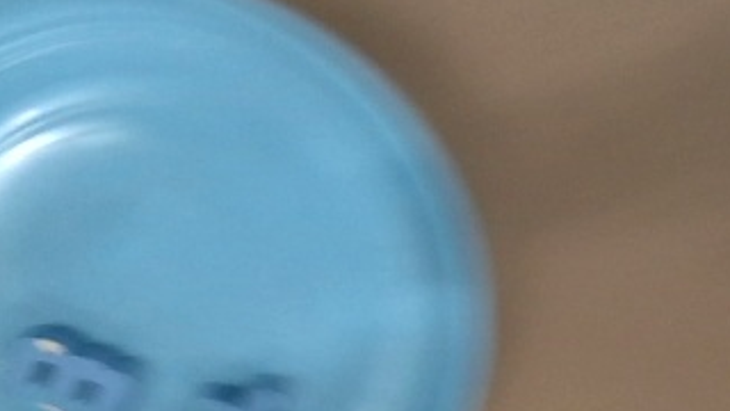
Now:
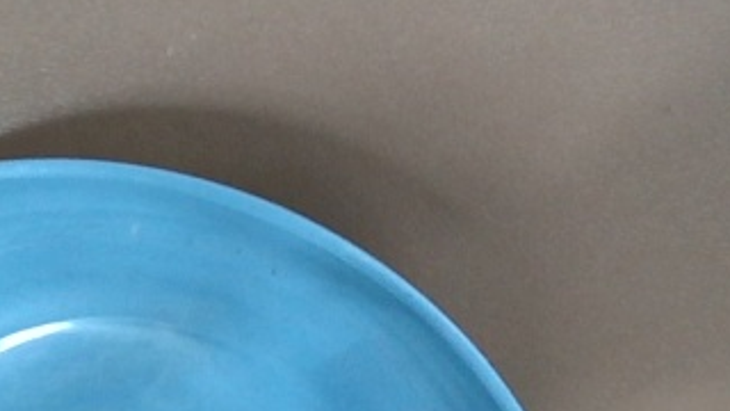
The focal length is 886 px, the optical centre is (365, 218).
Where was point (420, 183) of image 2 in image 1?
[405, 36]
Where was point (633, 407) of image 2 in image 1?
[535, 228]
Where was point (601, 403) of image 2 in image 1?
[513, 222]
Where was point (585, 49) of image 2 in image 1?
out of view
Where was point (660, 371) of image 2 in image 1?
[558, 203]
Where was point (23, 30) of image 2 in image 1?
out of view
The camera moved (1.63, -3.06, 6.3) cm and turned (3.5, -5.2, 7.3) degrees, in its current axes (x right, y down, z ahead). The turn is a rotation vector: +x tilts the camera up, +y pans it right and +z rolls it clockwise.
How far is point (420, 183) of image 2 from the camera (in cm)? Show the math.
Same point in image 1: (405, 36)
Lens distortion: small
Corrected for the turn = (405, 36) rotated by (-3.5, 5.2, -7.3) degrees = (465, 82)
Parallax in y = 82 - 183 = -101 px
Pixels from centre = 82 - 218 = -136 px
Depth = (focal length * move down - pixels from centre * move ahead) / parallax = (886 * (-3.06) - (-136) * 6.3) / (-101) = (-2711.16 - (-856.8)) / (-101) = -1854.36 / (-101) = 18.4 cm
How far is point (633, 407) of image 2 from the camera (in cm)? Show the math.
Same point in image 1: (535, 228)
Lens distortion: small
Corrected for the turn = (535, 228) rotated by (-3.5, 5.2, -7.3) degrees = (624, 256)
Parallax in y = 256 - 407 = -151 px
Pixels from centre = 256 - 218 = 38 px
Depth = (focal length * move down - pixels from centre * move ahead) / parallax = (886 * (-3.06) - 38 * 6.3) / (-151) = (-2711.16 - 239.4) / (-151) = -2950.56 / (-151) = 19.5 cm
